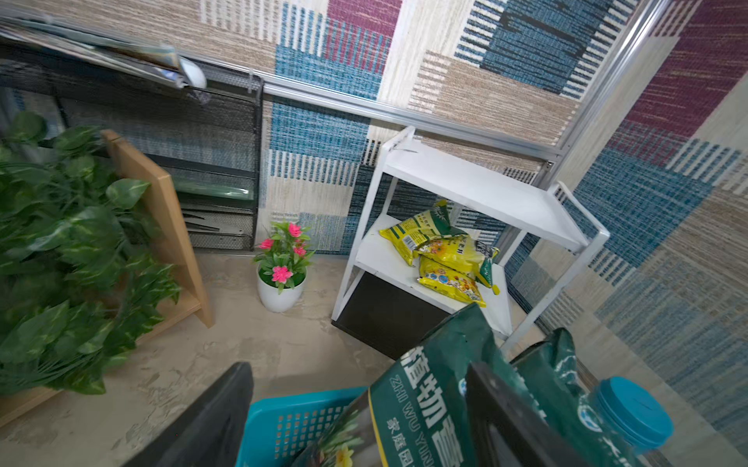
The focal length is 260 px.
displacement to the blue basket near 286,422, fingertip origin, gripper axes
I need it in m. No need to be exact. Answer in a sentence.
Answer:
Move the gripper 0.09 m left, 0.27 m down and 0.13 m forward.
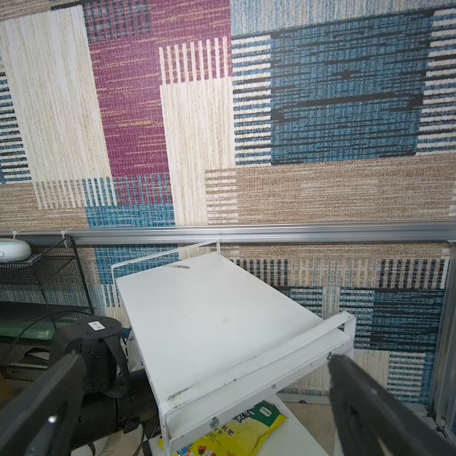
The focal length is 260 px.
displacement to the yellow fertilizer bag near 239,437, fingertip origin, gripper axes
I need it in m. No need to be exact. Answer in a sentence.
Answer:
Move the gripper 0.04 m right, 0.30 m down and 0.13 m forward.
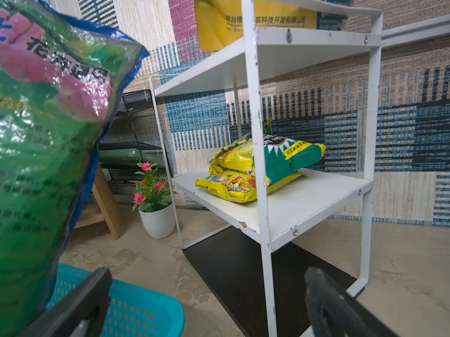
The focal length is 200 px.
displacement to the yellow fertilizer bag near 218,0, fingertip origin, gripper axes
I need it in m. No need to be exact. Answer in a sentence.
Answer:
Move the gripper 0.01 m right, 0.13 m up and 0.17 m forward.
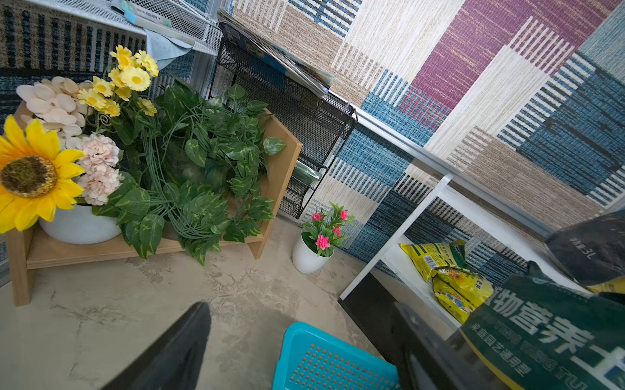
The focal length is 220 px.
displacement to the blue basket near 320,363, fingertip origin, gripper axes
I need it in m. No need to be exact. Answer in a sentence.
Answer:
Move the gripper 0.03 m right, 0.29 m down and 0.13 m forward.
